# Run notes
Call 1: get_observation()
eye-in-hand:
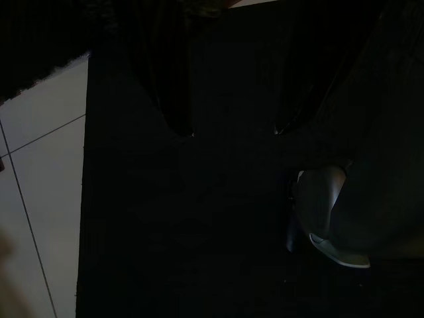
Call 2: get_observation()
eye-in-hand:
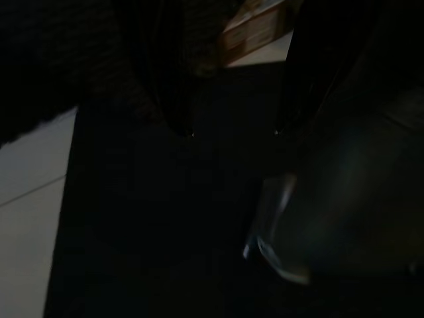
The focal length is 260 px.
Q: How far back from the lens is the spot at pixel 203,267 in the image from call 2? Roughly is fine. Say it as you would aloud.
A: Fifty-six centimetres.
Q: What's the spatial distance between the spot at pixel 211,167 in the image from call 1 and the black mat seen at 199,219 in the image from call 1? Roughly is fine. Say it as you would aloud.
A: Thirteen centimetres.
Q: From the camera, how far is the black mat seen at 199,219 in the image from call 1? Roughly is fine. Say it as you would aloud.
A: Sixty-one centimetres.
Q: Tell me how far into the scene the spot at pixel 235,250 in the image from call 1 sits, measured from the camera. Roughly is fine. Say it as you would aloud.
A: Fifty-eight centimetres.
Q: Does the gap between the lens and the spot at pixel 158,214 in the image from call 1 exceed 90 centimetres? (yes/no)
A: No.
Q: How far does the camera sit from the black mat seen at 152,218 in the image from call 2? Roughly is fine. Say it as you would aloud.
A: Sixty-one centimetres.
